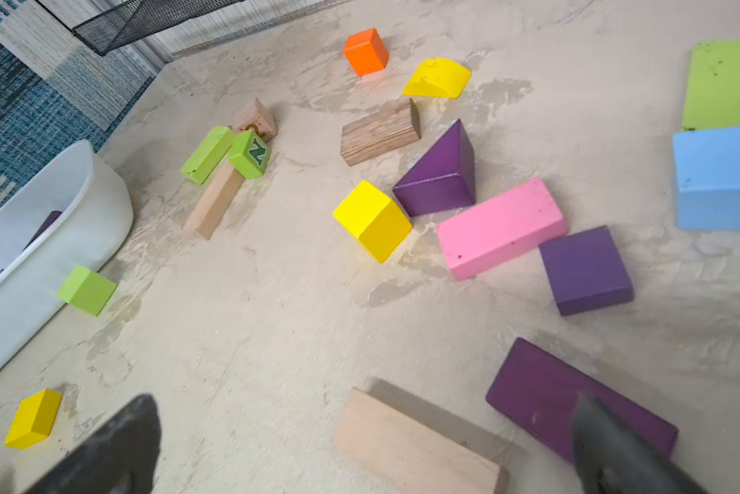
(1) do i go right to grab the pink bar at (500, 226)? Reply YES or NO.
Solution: YES
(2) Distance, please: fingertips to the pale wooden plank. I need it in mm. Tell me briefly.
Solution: I estimate 97 mm.
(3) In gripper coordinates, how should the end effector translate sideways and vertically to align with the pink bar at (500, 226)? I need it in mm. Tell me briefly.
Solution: Move 67 mm to the right and 26 mm down.
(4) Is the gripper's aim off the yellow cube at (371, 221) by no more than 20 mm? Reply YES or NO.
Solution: NO
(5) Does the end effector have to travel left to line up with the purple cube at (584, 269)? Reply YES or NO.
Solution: NO
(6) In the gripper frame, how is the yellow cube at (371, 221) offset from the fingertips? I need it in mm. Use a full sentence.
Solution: You'd move 1 mm to the right, 36 mm down and 144 mm forward.
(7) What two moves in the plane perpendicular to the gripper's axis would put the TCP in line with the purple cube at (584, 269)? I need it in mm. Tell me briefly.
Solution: It's 94 mm to the right and 24 mm down.
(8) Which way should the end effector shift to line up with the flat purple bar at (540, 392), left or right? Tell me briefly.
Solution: Should be right.
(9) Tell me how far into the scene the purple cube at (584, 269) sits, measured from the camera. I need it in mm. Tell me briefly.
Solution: Estimated at 184 mm.
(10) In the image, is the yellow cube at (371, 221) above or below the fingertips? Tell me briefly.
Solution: In the image, the yellow cube at (371, 221) is above the fingertips.
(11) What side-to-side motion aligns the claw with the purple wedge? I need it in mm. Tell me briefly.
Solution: It comes to 40 mm to the right.
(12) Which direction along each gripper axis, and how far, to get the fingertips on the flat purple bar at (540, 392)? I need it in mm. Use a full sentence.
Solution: The gripper should go 67 mm to the right, 53 mm down and 52 mm forward.
